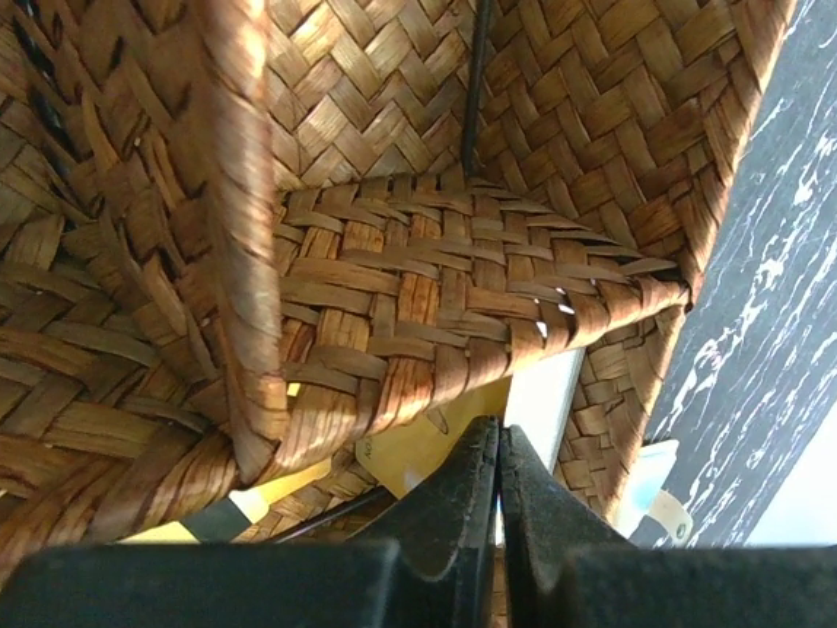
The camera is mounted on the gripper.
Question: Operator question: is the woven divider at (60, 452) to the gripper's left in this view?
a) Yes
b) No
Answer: a)

